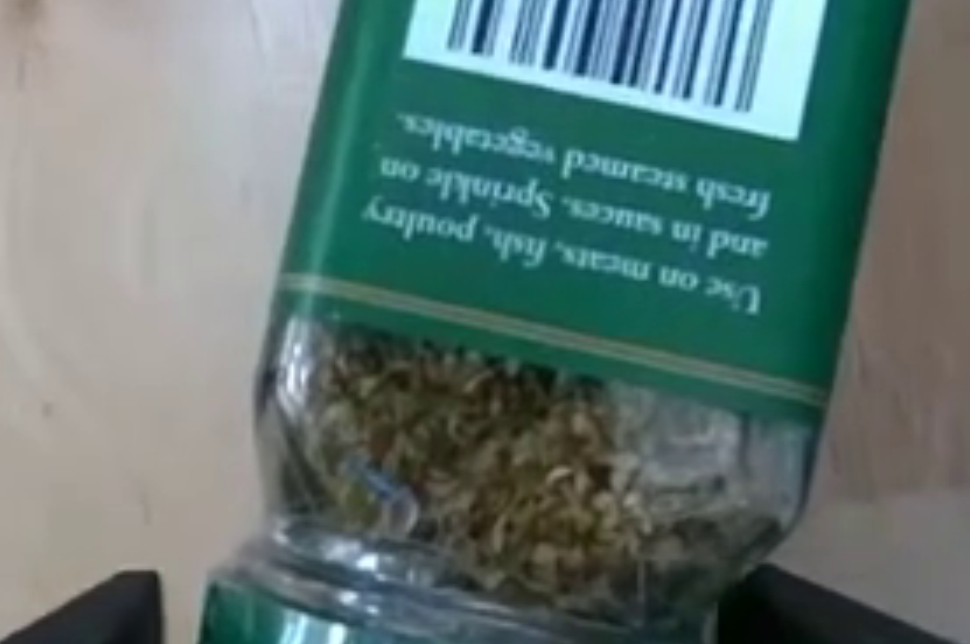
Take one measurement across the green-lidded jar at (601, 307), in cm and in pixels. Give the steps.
Actual size ≈ 4.2 cm
Edges: (290, 236), (836, 361)
Apparent size = √((836 − 290)² + (361 − 236)²) = 560 px
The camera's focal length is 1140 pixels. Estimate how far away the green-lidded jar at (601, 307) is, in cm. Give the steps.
Distance = focal length × actual size / apparent size = 1140 × 4.2 / 560 = 8.6 cm
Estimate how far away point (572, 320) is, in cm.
8.2
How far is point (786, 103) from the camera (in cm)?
8.3
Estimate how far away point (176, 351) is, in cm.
12.5
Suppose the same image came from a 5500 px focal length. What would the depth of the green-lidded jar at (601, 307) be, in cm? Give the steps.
Distance = focal length × actual size / apparent size = 5500 × 4.2 / 560 = 41.2 cm
